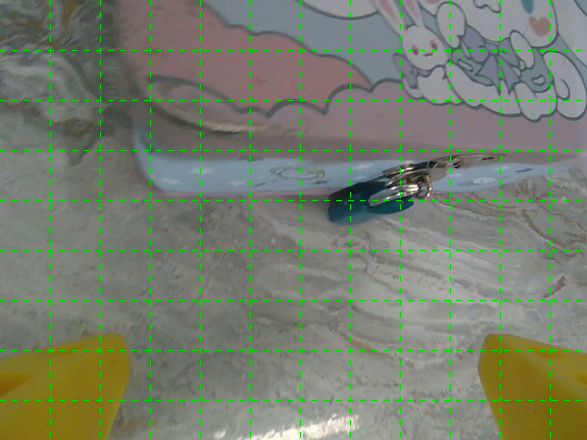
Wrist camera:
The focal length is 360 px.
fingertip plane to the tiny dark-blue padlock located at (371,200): 4.9 cm
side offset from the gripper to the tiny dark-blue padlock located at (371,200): 2.6 cm to the right
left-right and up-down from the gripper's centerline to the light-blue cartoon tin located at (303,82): 0.0 cm to the right and 6.5 cm up
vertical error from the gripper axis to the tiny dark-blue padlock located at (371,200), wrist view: 2.2 cm up
